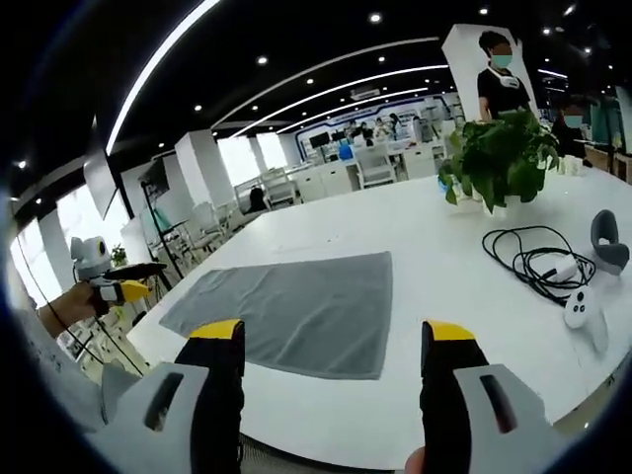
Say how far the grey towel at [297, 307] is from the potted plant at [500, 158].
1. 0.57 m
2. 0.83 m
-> 1.
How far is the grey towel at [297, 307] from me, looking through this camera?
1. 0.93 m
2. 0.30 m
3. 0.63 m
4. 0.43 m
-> 4.
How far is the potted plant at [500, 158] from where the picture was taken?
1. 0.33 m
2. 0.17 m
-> 1.
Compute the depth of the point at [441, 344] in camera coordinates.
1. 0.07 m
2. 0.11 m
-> 1.
